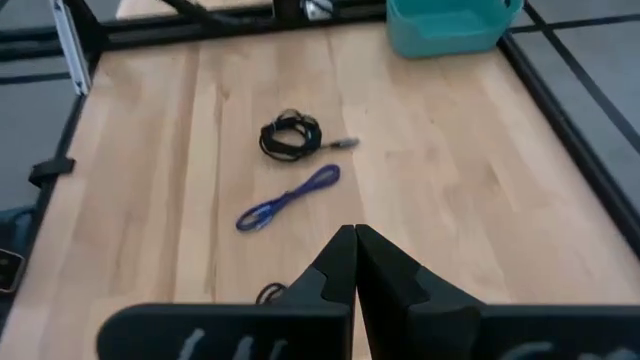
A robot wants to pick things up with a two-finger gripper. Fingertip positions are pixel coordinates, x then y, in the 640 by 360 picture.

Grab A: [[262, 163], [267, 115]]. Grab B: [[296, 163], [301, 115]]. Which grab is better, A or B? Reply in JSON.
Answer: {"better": "B", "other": "slips"}

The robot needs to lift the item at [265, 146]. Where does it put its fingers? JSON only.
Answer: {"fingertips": [[297, 136], [327, 131]]}

